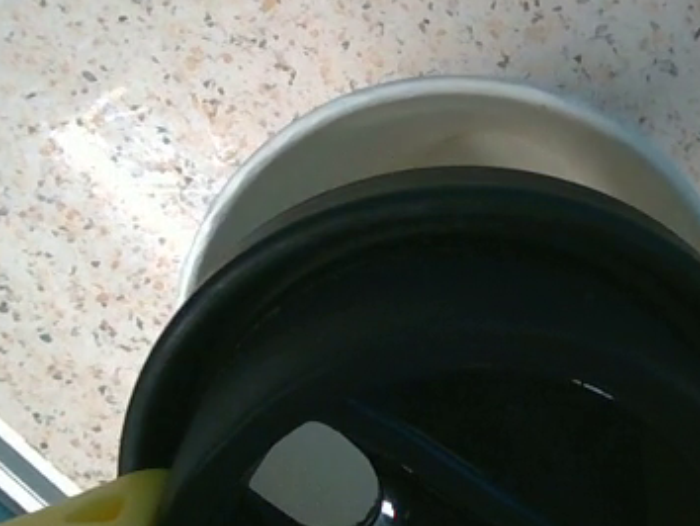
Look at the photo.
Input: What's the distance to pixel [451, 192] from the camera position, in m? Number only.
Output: 0.086
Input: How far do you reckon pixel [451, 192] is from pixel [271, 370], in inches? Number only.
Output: 1.1
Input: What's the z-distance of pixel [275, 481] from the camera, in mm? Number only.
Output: 88
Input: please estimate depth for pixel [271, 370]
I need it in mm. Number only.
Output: 80
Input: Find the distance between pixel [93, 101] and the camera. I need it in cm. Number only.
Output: 23.9
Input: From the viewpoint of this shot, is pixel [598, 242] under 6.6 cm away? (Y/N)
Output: N.
